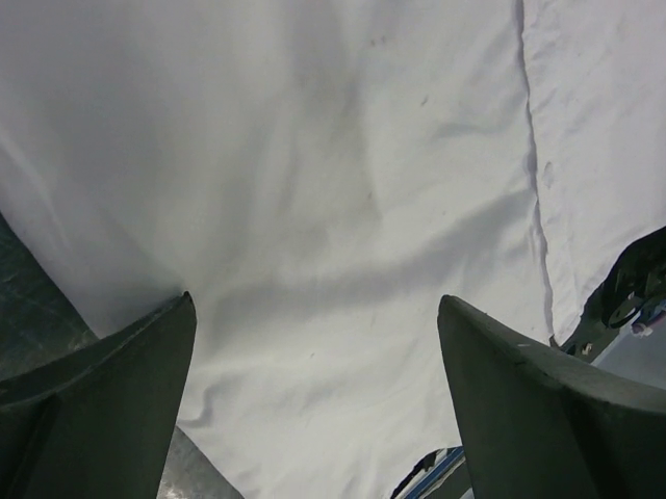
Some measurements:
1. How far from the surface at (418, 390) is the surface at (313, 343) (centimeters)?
8.8
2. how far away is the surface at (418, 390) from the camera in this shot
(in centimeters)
24.9
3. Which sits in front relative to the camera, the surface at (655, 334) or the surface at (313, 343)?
surface at (313, 343)
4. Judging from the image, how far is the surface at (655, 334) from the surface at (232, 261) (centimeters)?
52.1
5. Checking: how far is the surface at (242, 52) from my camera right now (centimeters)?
13.3
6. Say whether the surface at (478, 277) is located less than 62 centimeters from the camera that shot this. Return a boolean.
true
